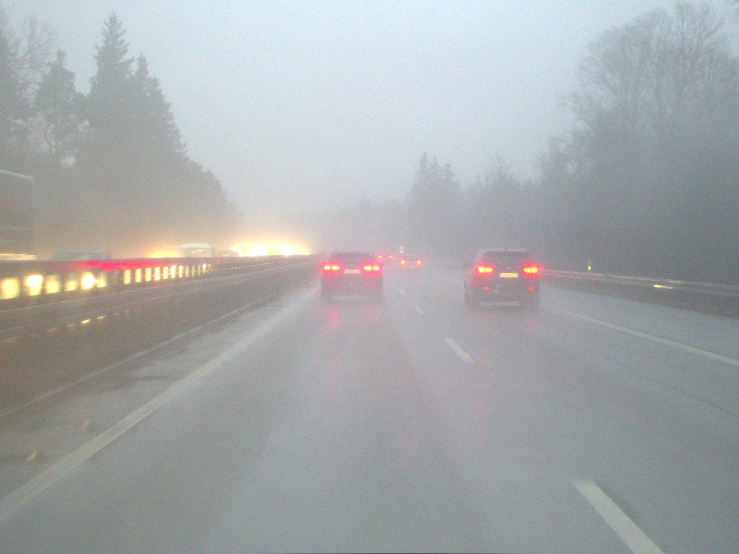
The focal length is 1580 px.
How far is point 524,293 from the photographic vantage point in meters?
41.9

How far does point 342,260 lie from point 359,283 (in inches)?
32.7

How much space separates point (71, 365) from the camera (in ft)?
58.6

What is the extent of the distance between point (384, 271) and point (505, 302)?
5.29 metres

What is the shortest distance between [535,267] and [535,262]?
13 cm

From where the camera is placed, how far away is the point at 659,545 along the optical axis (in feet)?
27.8

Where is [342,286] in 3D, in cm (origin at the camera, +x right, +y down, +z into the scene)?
(-78, 27, 4608)

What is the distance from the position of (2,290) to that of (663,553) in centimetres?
1174

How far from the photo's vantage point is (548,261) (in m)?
41.9

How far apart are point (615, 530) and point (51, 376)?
28.6ft

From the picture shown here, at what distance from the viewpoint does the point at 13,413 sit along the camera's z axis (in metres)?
13.0

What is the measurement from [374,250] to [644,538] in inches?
1484

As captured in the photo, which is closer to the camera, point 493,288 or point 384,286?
point 493,288

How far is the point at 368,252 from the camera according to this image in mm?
46046

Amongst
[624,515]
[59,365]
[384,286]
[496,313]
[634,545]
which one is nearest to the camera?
[634,545]

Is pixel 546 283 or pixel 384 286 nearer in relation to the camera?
pixel 546 283

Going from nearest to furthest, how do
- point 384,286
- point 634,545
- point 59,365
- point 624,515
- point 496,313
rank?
point 634,545 < point 624,515 < point 59,365 < point 496,313 < point 384,286

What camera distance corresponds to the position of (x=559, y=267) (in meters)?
41.8

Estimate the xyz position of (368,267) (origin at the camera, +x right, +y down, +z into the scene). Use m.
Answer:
(-0.03, -0.25, 46.07)

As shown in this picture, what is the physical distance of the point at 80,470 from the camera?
433 inches

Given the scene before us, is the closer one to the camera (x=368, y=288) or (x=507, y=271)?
(x=507, y=271)

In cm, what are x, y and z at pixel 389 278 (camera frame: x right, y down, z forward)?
(59, 5, 4603)

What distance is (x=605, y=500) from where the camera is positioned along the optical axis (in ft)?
32.8
